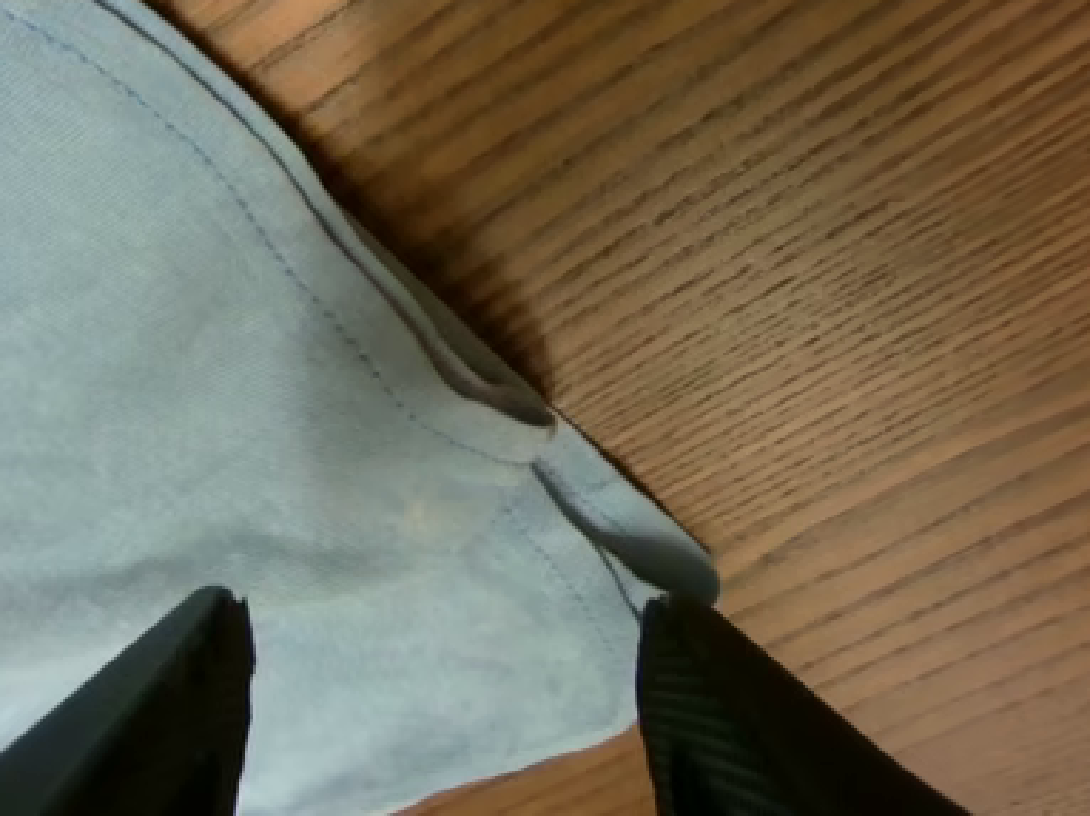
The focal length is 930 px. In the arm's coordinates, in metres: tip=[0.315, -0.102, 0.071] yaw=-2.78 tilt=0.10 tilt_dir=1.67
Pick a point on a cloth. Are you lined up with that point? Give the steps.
Cloth: pixel (4, 373)
Going straight down, the gripper lands at: (455, 273)
Offset right in the picture ≈ -0.087 m
Offset up in the picture ≈ -0.025 m
Picture right, in the arm's axes = (cos(yaw), sin(yaw)) = (cos(-2.78), sin(-2.78)) = (-0.935, -0.354)
Picture up, in the arm's axes = (-sin(yaw), cos(yaw)) = (0.354, -0.935)
Move = offset right * picture right + offset up * picture up = -0.087 * (-0.935, -0.354) + (-0.025) * (0.354, -0.935) = (0.072, 0.054) m
Goal = tip + move = (0.315, -0.102) + (0.072, 0.054) = (0.387, -0.048) m
Distance to move = sqrt(0.072^2 + 0.054^2) = 0.090 m
Lined up (within 0.02 m)? 0.090 >= 0.02, so no
